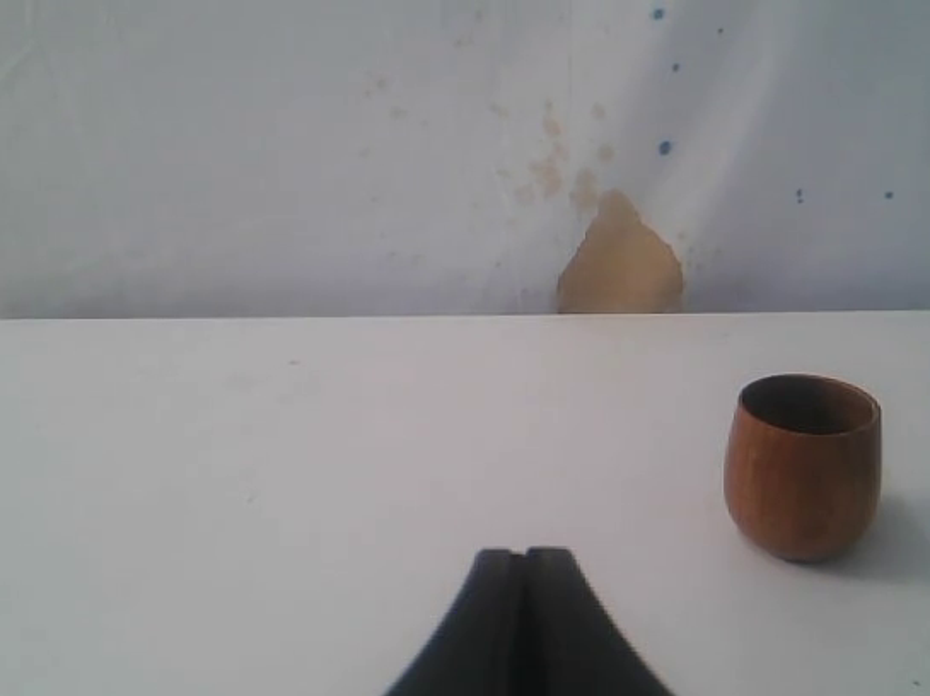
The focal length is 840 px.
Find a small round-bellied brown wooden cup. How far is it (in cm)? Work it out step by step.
Pixel: (802, 464)
Edge pixels: (795, 559), (811, 376)
Apparent size = √((811 - 795)² + (559 - 376)²) = 184 px
Real size ≈ 9.1 cm
Depth = focal length · real size / apparent size = 840 · 9.1 / 184 = 41.5 cm
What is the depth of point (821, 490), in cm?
38.3
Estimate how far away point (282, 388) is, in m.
0.60
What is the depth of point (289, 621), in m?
0.40
